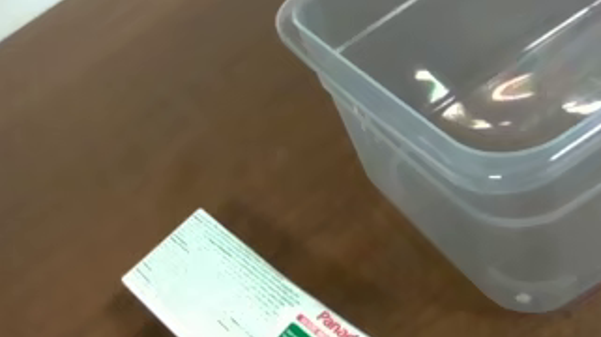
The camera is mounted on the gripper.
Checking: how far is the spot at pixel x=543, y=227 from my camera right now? about 0.200 m
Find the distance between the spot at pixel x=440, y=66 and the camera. about 0.314 m
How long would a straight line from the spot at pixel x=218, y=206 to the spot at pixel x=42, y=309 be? about 0.111 m
